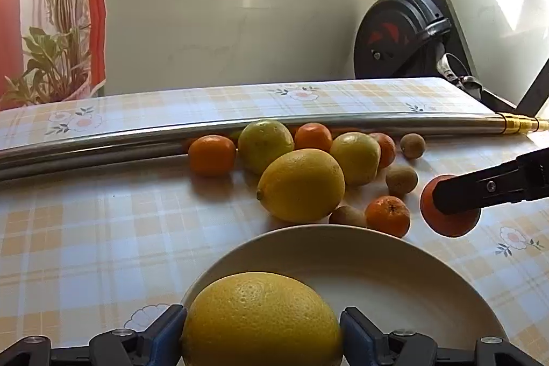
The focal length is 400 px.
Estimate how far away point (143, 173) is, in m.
0.336
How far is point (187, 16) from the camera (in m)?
1.281
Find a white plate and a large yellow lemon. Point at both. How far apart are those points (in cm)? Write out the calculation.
White plate: at (403, 286), depth ≈ 25.7 cm
Large yellow lemon: at (261, 337), depth ≈ 11.6 cm
Gap in the image plane ≈ 9.6 cm
Depth gap = 25.7 − 11.6 = 14.1 cm
Straight-line distance = √(gap in the image plane² + depth gap²) = √(9.6² + 14.1²) = 17.1 cm
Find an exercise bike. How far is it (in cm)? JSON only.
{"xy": [419, 27], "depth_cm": 111.8}
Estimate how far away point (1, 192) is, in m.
0.296
